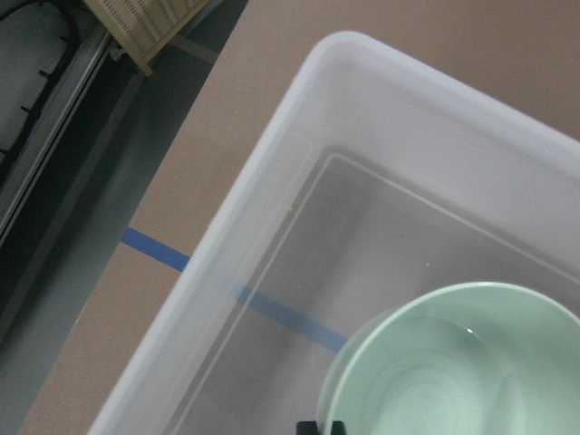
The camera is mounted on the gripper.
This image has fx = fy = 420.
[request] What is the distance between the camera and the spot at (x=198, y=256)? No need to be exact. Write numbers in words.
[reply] six inches
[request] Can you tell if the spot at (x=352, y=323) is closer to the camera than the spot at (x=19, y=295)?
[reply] yes
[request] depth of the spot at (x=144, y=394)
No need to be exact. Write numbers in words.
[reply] six inches
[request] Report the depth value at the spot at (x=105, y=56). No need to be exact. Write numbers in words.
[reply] forty inches
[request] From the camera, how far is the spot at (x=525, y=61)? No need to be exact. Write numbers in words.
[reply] ten inches
